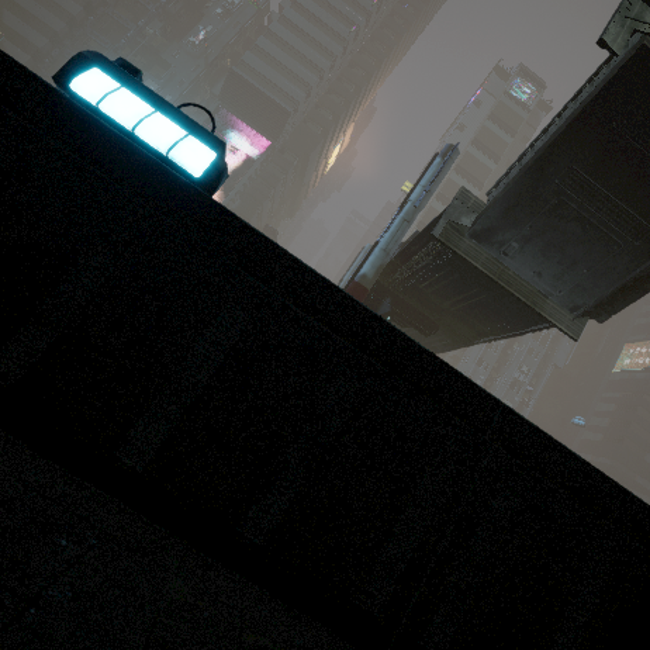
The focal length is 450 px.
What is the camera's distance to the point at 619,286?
478 inches

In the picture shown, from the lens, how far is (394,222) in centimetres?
1913

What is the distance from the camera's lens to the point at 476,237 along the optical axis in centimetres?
1307

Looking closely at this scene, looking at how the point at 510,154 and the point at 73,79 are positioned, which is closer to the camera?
the point at 73,79

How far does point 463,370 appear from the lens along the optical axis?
64.1 metres

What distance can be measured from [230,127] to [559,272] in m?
68.2

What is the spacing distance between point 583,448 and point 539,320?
72.0 metres

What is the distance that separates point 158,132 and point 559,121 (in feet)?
38.8

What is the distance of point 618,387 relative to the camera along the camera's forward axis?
73.9 m

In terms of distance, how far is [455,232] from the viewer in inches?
518

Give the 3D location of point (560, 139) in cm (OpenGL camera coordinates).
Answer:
(580, 455, -1071)

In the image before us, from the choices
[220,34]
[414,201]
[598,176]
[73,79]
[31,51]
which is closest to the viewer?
[73,79]

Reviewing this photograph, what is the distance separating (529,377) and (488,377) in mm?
5889

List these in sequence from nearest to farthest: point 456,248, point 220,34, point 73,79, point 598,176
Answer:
point 73,79
point 598,176
point 456,248
point 220,34

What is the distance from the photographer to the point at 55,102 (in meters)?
3.30

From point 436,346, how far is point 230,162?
219 feet

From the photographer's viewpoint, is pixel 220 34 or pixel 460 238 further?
pixel 220 34

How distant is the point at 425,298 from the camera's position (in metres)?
18.3

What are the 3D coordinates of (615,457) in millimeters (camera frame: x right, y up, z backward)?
(44058, -20084, -65692)

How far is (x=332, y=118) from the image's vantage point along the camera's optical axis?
2642 inches

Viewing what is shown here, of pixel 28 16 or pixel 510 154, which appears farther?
pixel 510 154

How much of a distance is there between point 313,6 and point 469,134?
1247 inches

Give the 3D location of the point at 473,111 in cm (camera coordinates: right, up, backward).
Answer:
(2567, 3678, -7599)
